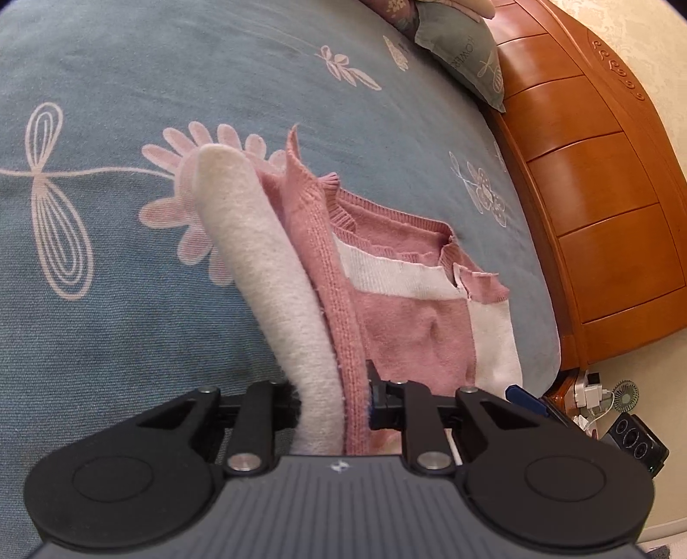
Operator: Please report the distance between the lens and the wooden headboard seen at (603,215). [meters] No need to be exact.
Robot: 0.70 meters
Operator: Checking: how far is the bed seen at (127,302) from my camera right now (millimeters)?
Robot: 144 millimeters
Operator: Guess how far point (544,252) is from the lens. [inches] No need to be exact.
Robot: 32 inches
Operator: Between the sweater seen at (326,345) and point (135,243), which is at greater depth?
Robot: point (135,243)
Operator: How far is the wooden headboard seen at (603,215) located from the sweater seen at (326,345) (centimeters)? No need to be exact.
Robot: 99 centimeters
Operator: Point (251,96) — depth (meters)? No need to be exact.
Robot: 0.26 meters
